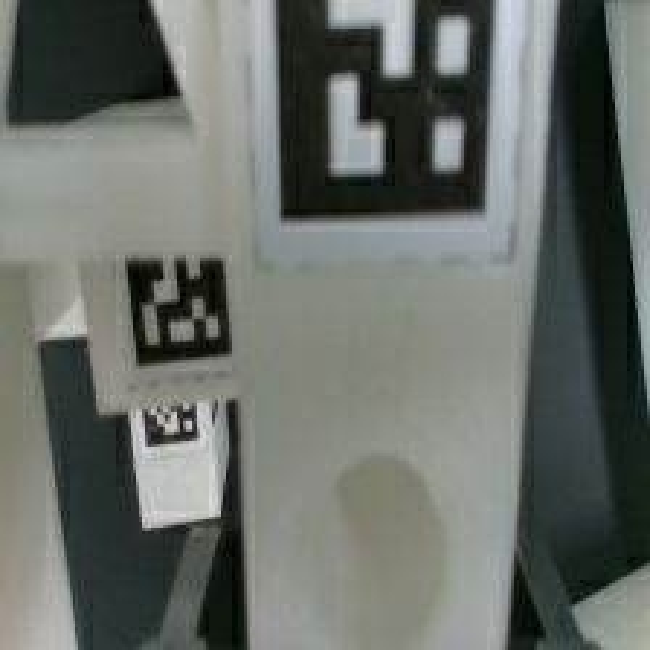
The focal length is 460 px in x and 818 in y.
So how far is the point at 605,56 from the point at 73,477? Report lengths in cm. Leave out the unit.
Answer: 25
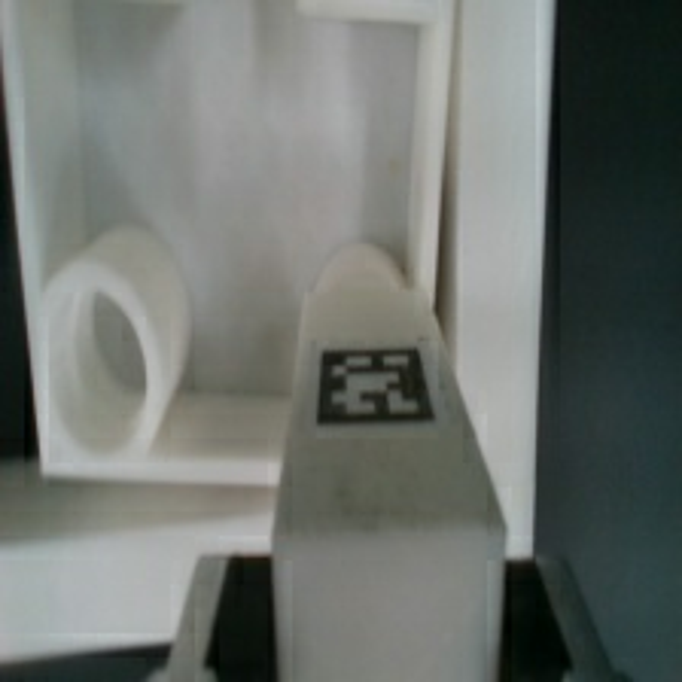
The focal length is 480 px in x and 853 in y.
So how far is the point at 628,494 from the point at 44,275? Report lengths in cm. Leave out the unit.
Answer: 18
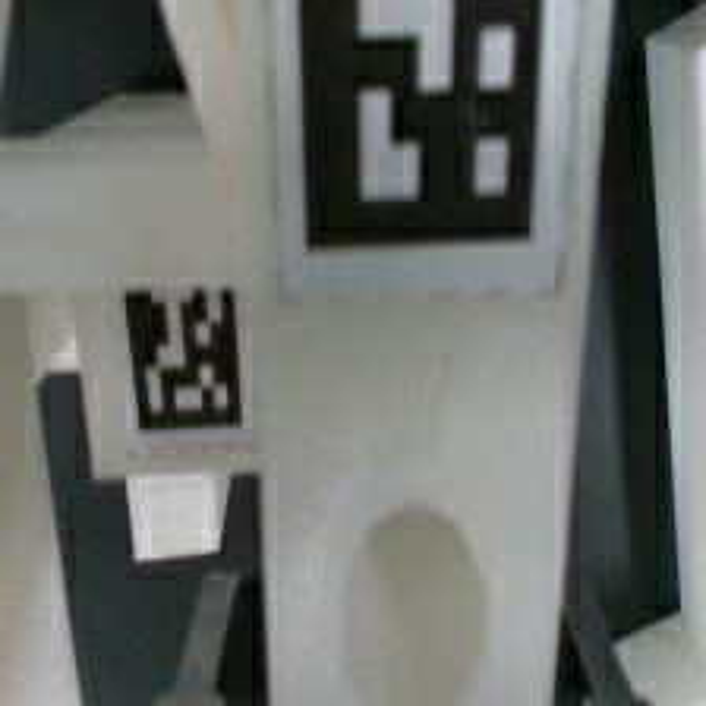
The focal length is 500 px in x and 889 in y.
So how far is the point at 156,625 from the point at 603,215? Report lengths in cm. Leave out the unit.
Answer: 22
